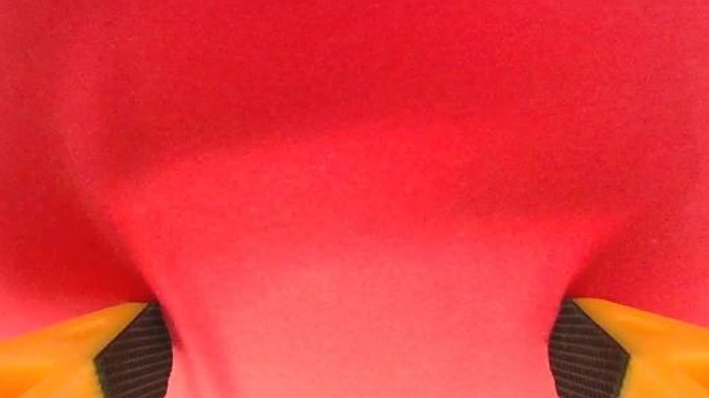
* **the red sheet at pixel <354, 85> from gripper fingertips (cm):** 4.7
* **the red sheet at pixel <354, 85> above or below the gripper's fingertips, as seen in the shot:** above
